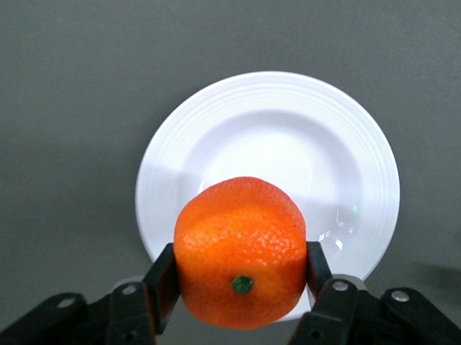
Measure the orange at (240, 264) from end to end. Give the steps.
True size ≈ 6.9 cm
Edge pixels: (240, 177), (240, 328)
Apparent size = 328 - 177 = 151 px
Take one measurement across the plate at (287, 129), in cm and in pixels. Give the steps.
True size ≈ 20.5 cm
Edge pixels: (142, 159), (398, 182)
Apparent size = sqrt((398 - 142)^2 + (182 - 159)^2) = 257 px
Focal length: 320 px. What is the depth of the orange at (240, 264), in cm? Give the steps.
Distance from the camera = focal length * true size / apparent size = 320 * 6.9 / 151 = 14.6 cm
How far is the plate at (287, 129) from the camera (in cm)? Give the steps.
Distance from the camera = focal length * true size / apparent size = 320 * 20.5 / 257 = 25.5 cm
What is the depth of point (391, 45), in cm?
27.4
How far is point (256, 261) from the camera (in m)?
0.13
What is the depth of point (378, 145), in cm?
25.7
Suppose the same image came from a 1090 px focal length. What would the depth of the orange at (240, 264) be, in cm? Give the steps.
Distance from the camera = focal length * true size / apparent size = 1090 * 6.9 / 151 = 49.8 cm
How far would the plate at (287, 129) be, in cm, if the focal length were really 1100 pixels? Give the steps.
Distance from the camera = focal length * true size / apparent size = 1100 * 20.5 / 257 = 87.7 cm
